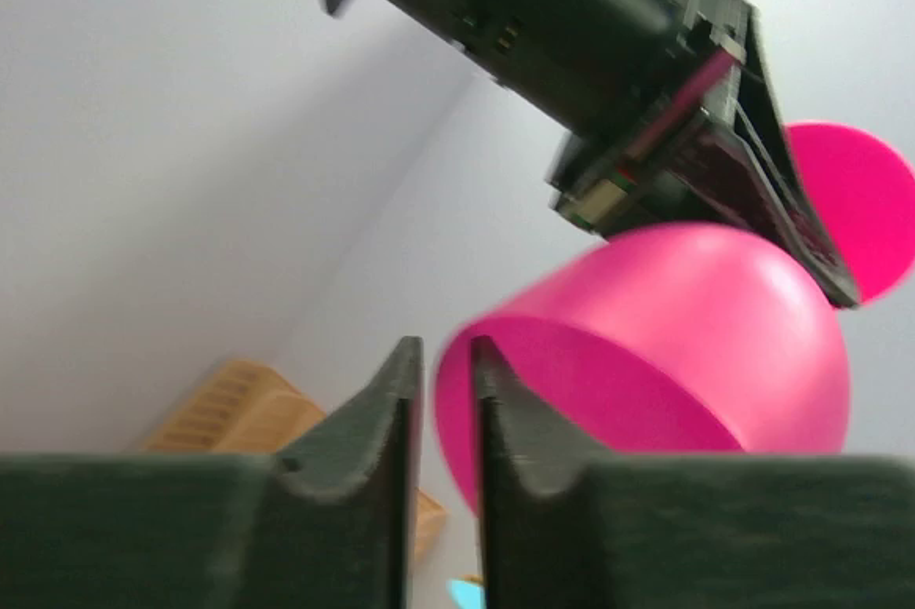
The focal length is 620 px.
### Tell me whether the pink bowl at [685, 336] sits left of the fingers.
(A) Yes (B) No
B

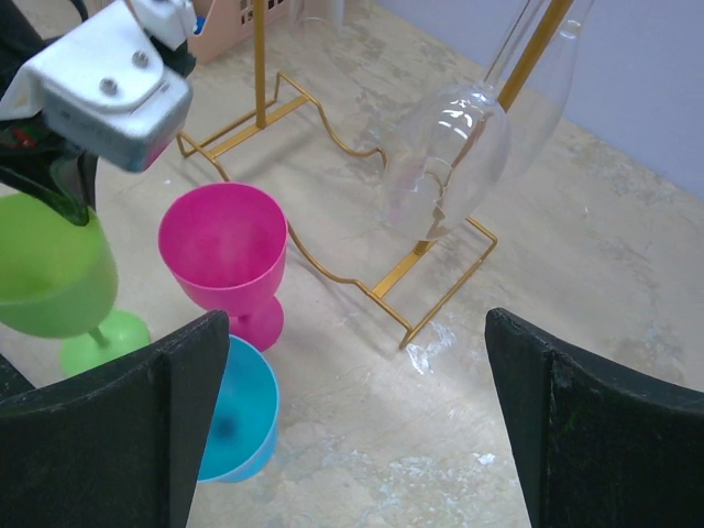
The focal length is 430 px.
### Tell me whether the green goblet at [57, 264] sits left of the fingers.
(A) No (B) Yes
B

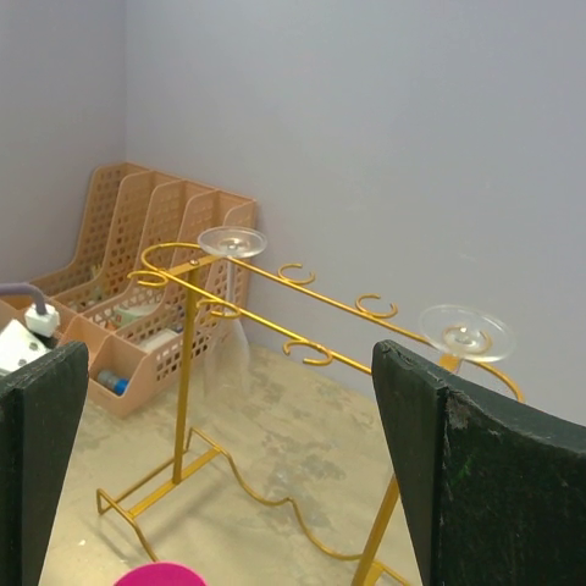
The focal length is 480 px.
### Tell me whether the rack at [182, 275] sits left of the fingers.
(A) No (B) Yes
B

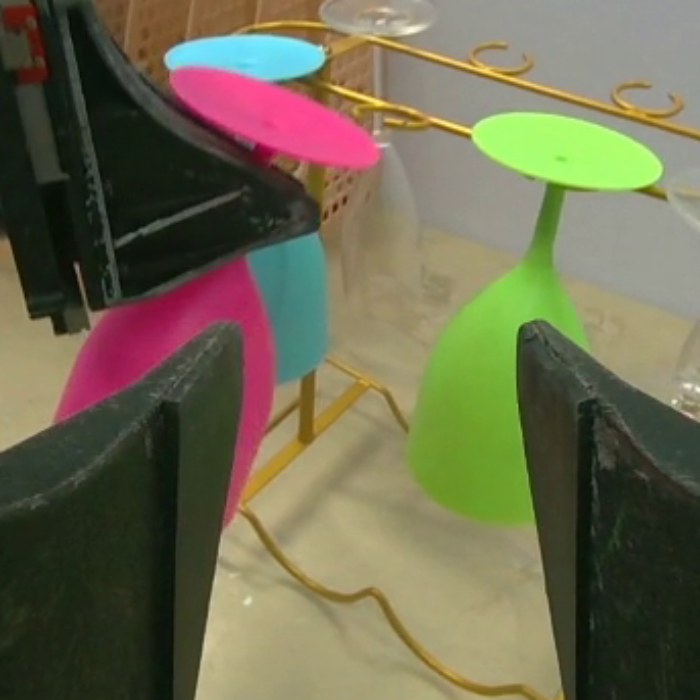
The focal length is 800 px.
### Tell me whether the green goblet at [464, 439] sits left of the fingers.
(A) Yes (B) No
B

